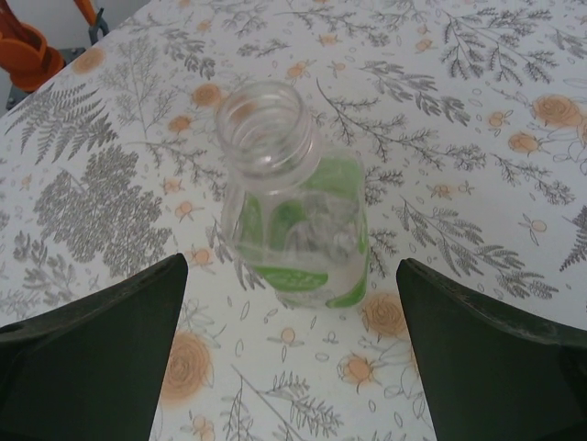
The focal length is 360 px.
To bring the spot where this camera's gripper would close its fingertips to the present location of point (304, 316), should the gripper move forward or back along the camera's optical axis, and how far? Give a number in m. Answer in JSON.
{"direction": "forward", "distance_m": 0.090}

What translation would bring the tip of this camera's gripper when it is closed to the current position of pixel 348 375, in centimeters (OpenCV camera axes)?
(3.4, 7.6, 7.0)

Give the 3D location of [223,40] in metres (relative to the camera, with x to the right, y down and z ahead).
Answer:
(-0.076, -0.189, 0.381)

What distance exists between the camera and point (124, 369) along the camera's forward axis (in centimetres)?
9.7

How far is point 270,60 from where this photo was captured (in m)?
0.352

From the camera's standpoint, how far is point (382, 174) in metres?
0.274

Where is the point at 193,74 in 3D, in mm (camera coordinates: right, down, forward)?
(-104, -147, 366)

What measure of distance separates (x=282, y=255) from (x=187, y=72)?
11.63 inches

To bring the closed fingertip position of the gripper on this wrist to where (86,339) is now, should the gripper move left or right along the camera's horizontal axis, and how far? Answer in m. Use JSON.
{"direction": "left", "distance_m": 0.044}

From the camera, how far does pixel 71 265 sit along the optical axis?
0.971ft

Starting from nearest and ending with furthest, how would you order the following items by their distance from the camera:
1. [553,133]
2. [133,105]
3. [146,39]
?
1. [553,133]
2. [133,105]
3. [146,39]

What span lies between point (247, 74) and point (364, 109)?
12.5 cm

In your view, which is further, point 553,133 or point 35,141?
point 35,141

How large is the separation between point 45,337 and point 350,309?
191 mm

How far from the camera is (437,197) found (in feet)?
0.840

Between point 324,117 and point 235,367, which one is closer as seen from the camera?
point 235,367

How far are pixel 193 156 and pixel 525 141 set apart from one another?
0.264 m

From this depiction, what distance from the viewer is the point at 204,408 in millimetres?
228

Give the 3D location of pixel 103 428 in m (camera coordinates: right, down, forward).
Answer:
(-0.047, 0.051, 0.087)

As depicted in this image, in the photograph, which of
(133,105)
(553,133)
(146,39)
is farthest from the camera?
(146,39)

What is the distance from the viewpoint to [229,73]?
35.6 cm

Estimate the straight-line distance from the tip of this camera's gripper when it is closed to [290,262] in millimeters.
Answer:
2

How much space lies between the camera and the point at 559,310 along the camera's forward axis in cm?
21.1

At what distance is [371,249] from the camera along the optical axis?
25.0 cm

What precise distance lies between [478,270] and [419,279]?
130 mm

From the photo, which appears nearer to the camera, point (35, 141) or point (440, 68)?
point (440, 68)
